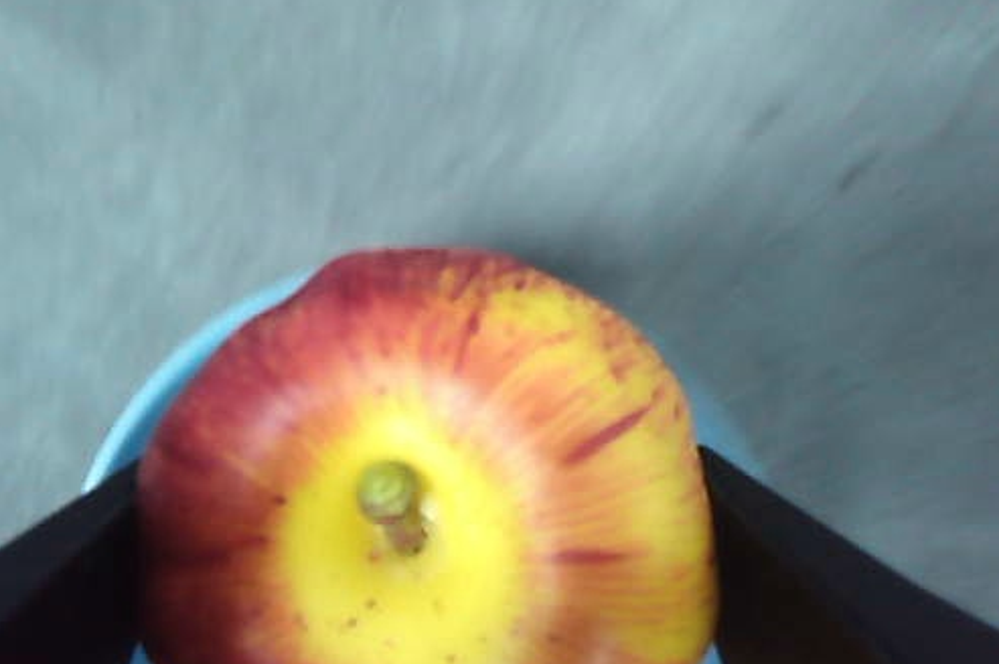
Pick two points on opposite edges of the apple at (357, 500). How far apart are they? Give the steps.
Physical span ≈ 6.3 cm
Opposite edges: (138, 500), (706, 500)
Span in the image = 706 − 138 = 568 px
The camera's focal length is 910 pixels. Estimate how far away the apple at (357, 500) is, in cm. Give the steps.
Distance from the camera = focal length × physical span ÷ span in the image = 910 × 6.3 ÷ 568 = 10.1 cm
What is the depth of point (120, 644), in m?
0.107
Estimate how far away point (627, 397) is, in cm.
9.6
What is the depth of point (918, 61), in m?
0.221
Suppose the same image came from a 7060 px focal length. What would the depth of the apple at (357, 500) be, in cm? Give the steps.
Distance from the camera = focal length × physical span ÷ span in the image = 7060 × 6.3 ÷ 568 = 78.3 cm
